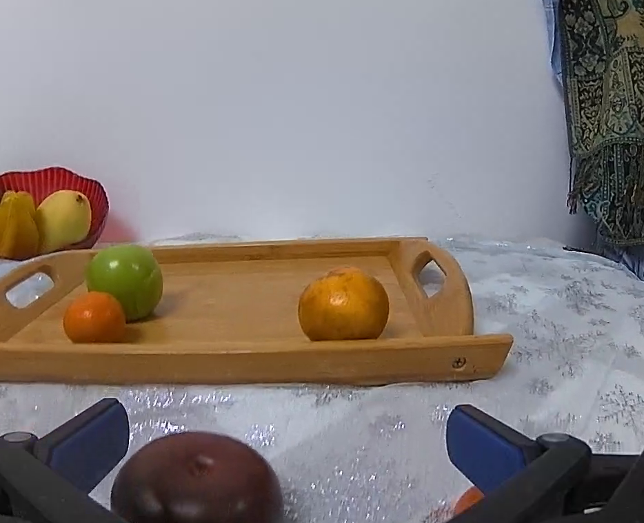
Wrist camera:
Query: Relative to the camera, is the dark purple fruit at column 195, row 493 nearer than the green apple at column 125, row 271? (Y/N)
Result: Y
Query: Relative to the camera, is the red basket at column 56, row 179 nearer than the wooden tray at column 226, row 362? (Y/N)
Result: N
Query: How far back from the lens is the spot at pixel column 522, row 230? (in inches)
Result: 31.0 in
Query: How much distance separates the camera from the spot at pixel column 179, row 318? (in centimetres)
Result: 36.8 cm
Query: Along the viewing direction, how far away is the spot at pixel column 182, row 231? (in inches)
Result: 30.8 in
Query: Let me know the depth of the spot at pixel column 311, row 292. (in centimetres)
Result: 29.6 cm
